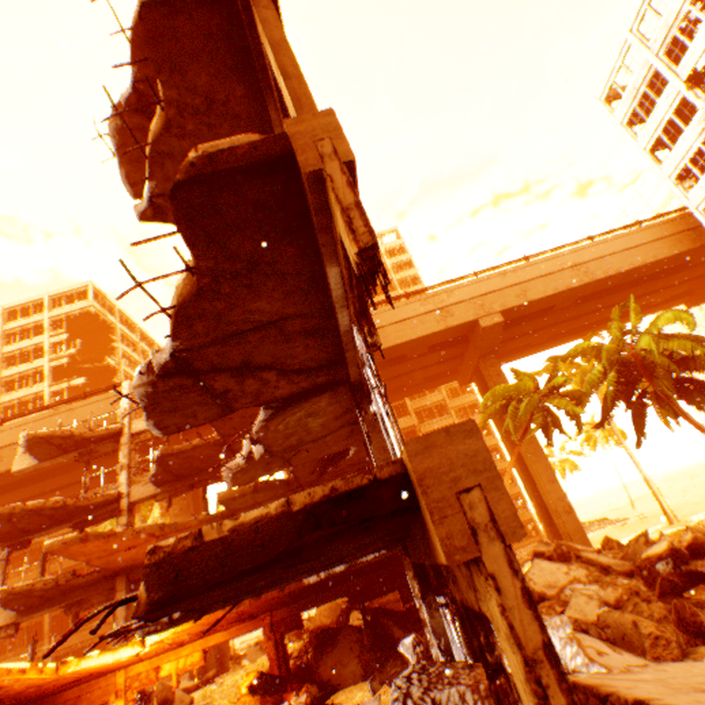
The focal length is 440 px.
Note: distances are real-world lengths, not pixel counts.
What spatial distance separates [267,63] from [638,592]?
13680mm

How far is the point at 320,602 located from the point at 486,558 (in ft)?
49.8

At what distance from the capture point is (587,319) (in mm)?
36644

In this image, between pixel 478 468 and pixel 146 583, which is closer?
pixel 478 468

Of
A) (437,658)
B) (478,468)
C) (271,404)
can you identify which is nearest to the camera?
(478,468)

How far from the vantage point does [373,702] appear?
9991 mm

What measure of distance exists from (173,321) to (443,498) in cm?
410

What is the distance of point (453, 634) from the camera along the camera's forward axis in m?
5.95

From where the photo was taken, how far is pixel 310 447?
35.3ft

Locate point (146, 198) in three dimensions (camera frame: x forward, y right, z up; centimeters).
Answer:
(726, -335, 253)

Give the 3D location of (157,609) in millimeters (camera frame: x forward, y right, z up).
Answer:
(2718, -1177, -1553)

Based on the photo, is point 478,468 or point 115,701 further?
point 115,701

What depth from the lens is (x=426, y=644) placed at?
10.7 meters

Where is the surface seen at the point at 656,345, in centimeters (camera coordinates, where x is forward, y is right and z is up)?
(2017, 1460, 37)

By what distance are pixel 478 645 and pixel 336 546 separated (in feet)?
4.74

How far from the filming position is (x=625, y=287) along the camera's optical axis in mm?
33609

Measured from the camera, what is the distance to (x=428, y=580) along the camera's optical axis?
649 centimetres

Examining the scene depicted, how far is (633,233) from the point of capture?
31.1 metres

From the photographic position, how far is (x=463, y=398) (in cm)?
5549

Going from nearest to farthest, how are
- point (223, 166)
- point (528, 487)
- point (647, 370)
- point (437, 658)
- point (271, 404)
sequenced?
1. point (223, 166)
2. point (271, 404)
3. point (437, 658)
4. point (647, 370)
5. point (528, 487)

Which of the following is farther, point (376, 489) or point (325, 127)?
point (325, 127)

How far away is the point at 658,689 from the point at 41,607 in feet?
66.3

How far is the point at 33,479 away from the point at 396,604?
90.8 ft
